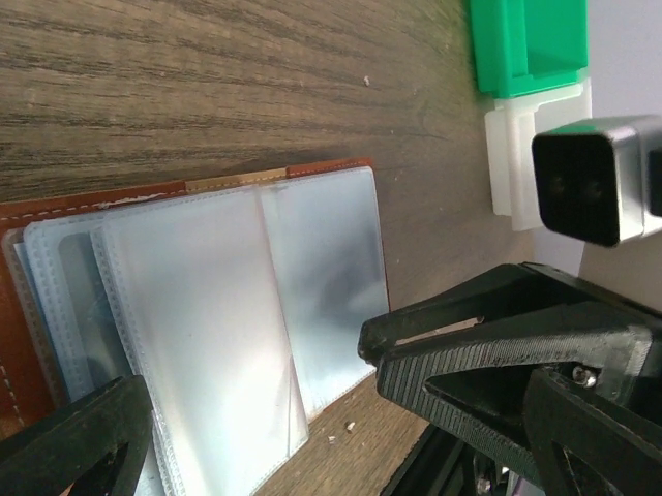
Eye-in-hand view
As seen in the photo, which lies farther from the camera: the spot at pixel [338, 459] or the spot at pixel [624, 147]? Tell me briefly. The spot at pixel [338, 459] is farther.
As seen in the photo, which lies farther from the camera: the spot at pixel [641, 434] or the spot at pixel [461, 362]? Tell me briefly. The spot at pixel [461, 362] is farther.
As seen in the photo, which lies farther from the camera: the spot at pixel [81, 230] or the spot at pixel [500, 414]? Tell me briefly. The spot at pixel [500, 414] is farther.
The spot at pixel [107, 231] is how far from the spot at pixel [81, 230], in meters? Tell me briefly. Just about 0.005m.
